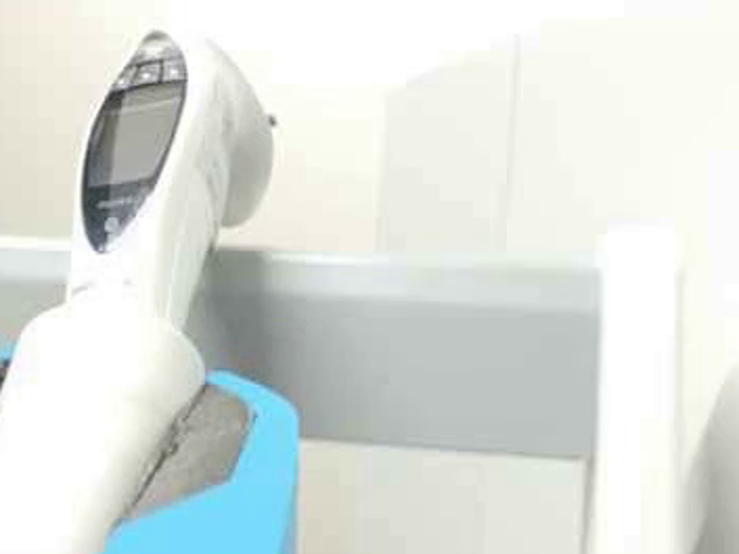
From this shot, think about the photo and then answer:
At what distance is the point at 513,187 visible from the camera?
0.381 meters

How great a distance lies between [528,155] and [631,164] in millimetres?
67

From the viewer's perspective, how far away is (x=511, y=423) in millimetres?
232

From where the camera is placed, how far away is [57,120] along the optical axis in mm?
1057

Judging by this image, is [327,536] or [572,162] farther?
[327,536]

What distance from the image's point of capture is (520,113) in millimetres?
380

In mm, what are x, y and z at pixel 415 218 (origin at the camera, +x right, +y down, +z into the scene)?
(24, -30, 468)

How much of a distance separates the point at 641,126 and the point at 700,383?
9.0 cm

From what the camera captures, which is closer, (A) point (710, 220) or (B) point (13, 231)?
(A) point (710, 220)

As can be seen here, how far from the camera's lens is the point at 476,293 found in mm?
239

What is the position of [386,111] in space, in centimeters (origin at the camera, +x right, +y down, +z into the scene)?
(0.9, -9.2, 51.3)

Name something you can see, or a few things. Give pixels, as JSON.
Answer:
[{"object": "white pipette", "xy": [57, 465]}]

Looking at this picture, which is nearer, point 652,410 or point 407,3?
point 652,410

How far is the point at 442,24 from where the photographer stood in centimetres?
97.8

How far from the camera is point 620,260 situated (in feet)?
0.773

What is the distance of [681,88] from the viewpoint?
11.41 inches

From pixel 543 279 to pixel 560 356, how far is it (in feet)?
0.070

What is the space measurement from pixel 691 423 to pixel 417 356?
97 mm
